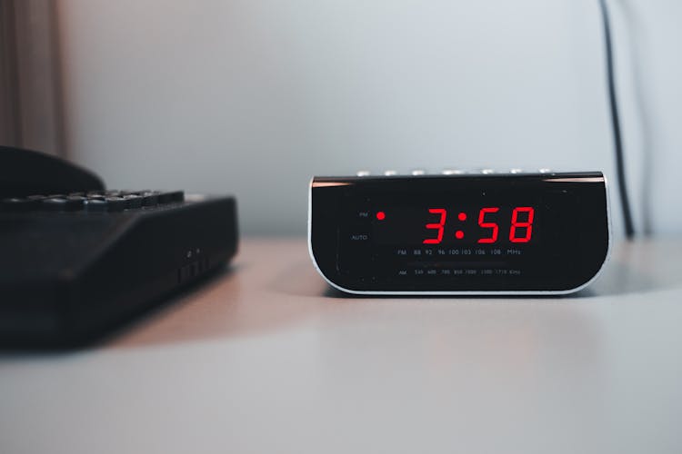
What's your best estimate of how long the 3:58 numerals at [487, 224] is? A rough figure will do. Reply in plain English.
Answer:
The longest visible dimension of the 3:58 numerals at [487, 224] is 5 centimetres.
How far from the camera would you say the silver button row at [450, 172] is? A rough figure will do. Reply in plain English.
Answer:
The distance between the lens and the silver button row at [450, 172] is 45 centimetres.
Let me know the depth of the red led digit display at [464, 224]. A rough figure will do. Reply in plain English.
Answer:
The distance between the camera and the red led digit display at [464, 224] comes out to 42 centimetres.
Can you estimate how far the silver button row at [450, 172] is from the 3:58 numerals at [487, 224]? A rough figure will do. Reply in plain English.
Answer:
The distance of the 3:58 numerals at [487, 224] from the silver button row at [450, 172] is about 4 centimetres.
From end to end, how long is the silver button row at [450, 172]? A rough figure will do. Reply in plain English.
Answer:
The actual length of the silver button row at [450, 172] is close to 9 centimetres.
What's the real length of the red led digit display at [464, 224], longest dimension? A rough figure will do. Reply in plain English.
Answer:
The estimated length of the red led digit display at [464, 224] is 7 centimetres.
